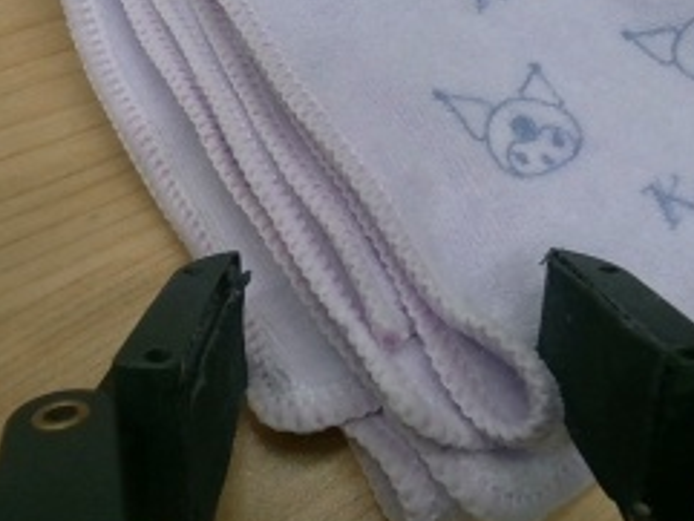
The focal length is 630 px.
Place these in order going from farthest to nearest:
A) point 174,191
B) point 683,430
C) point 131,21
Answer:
point 131,21, point 174,191, point 683,430

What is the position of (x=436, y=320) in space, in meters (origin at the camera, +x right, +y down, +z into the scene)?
(0.013, 0.009, 0.091)

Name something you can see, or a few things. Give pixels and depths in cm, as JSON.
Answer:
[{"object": "towel", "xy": [522, 93], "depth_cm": 11.1}]

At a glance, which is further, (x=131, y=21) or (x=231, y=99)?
(x=131, y=21)

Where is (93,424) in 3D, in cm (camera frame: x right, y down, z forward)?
(-2.5, 1.6, 6.1)

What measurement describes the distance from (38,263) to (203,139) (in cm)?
4.4

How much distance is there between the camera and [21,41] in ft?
0.489

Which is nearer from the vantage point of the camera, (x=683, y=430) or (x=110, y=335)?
(x=683, y=430)

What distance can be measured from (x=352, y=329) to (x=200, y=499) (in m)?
0.033

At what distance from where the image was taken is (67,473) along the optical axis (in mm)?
54

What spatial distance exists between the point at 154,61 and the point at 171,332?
3.07 inches

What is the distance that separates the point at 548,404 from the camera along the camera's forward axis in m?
0.087

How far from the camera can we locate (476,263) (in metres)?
0.096

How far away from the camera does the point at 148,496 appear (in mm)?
67

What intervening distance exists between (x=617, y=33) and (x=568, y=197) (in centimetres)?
4.6

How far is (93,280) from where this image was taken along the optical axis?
0.121m

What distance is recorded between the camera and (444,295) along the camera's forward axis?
0.089m

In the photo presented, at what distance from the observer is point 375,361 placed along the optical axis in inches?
3.56
